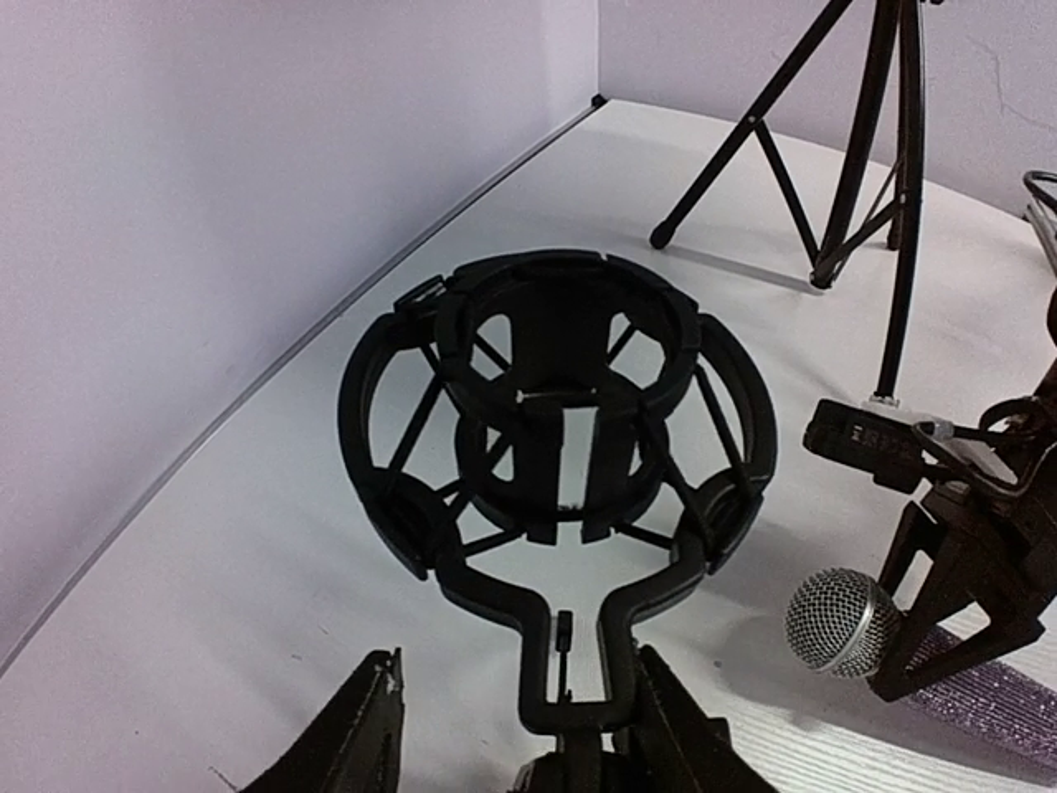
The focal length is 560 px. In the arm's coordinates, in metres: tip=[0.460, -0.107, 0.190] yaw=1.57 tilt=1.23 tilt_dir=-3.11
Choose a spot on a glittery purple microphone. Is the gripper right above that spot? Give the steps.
Glittery purple microphone: at (843, 620)
Going straight down, the gripper lands at: (548, 776)
Offset right in the image ≈ 0.128 m
Offset up in the image ≈ 0.040 m
Image right, in the arm's axes = (cos(yaw), sin(yaw)) = (cos(1.57), sin(1.57)) = (0.001, 1.000)
Image up, in the arm's axes = (-sin(yaw), cos(yaw)) = (-1.000, 0.001)
Move = offset right · image right + offset up · image up = 0.128 · (0.001, 1.000) + 0.040 · (-1.000, 0.001) = (-0.040, 0.128) m
Target = tip + move = (0.460, -0.107) + (-0.040, 0.128) = (0.420, 0.021) m
Distance to move = √((-0.040)² + 0.128²) = 0.134 m
Lined up (within 0.02 m)? 0.134 ≥ 0.02, so no
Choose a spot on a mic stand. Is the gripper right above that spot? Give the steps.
Mic stand: at (889, 25)
Going straight down, the gripper lands at: (548, 776)
Offset right in the image ≈ 0.271 m
Offset up in the image ≈ 0.344 m
Image right, in the arm's axes = (cos(yaw), sin(yaw)) = (cos(1.57), sin(1.57)) = (0.001, 1.000)
Image up, in the arm's axes = (-sin(yaw), cos(yaw)) = (-1.000, 0.001)
Move = offset right · image right + offset up · image up = 0.271 · (0.001, 1.000) + 0.344 · (-1.000, 0.001) = (-0.344, 0.271) m
Target = tip + move = (0.460, -0.107) + (-0.344, 0.271) = (0.116, 0.164) m
Distance to move = √((-0.344)² + 0.271²) = 0.438 m
Lined up (within 0.02 m)? 0.438 ≥ 0.02, so no
